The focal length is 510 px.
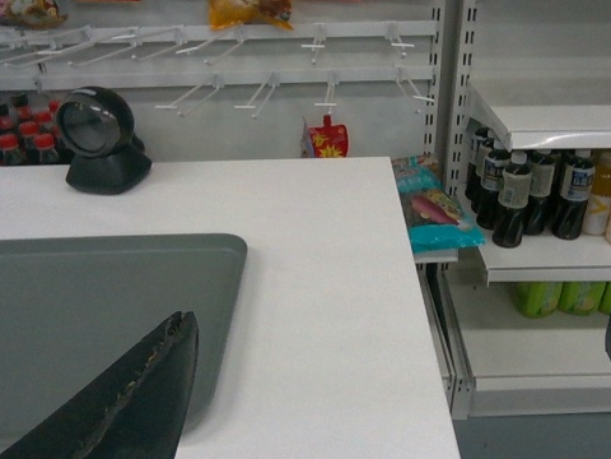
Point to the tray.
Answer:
(65, 328)

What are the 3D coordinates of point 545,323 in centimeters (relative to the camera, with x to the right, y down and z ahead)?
(59.0, 23.1, 121.4)

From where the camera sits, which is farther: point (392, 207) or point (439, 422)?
point (392, 207)

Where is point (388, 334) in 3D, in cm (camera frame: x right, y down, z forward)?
(7.4, 9.2, 45.0)

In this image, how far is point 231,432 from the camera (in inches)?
14.87

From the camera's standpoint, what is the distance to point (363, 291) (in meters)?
0.50

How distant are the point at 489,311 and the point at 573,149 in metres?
0.46

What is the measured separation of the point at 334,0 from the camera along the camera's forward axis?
1.05 metres

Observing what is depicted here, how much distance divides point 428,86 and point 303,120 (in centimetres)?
30.0

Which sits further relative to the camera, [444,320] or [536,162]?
[444,320]

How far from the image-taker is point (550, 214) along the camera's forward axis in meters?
1.07

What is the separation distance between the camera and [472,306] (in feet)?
4.21

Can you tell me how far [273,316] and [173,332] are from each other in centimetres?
39.1

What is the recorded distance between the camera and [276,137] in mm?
1222

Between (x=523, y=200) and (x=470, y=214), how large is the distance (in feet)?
0.59

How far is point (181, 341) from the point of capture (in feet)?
0.31

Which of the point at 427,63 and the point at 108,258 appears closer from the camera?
the point at 108,258

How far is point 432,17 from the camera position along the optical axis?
1.06m
